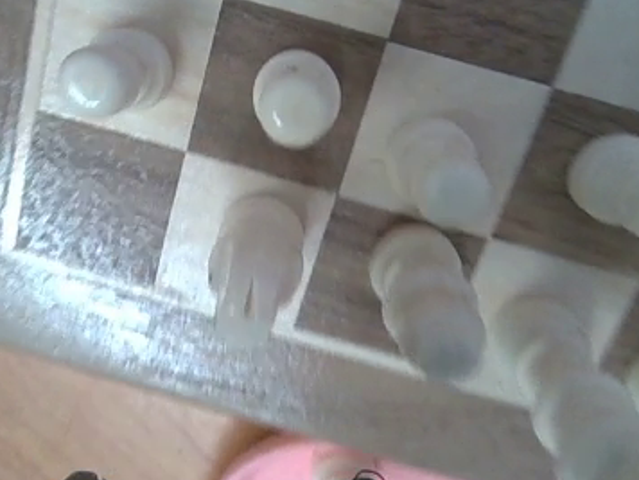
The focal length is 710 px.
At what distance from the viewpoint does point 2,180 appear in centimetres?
13.7

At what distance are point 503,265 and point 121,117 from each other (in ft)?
0.262

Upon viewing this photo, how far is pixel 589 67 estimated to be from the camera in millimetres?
132

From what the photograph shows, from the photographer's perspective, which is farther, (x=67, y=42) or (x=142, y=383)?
(x=142, y=383)

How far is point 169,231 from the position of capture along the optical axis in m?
0.141

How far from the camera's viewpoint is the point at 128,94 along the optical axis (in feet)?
0.357

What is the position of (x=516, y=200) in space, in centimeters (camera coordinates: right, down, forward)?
(3.7, -0.7, 13.9)

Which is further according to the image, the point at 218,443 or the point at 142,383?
the point at 218,443

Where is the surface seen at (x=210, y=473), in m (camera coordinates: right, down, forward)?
(-0.030, 0.064, 0.188)

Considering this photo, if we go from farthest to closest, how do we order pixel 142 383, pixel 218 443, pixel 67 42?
pixel 218 443 → pixel 142 383 → pixel 67 42

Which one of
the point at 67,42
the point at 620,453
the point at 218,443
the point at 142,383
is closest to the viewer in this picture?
the point at 620,453

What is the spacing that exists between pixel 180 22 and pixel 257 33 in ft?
0.047

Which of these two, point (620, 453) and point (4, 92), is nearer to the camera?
point (620, 453)

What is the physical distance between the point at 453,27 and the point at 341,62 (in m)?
0.020

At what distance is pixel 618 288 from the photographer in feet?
0.477

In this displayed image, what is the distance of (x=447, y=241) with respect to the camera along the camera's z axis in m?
0.139

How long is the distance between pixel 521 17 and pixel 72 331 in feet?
0.354

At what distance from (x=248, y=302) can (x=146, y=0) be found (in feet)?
0.201

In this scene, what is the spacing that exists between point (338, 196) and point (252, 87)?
2.7 centimetres

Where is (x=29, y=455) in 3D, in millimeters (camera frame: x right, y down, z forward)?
(-81, 61, 186)

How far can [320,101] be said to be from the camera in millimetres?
108

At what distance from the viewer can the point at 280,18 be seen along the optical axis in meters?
0.128

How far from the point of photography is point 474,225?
141 mm
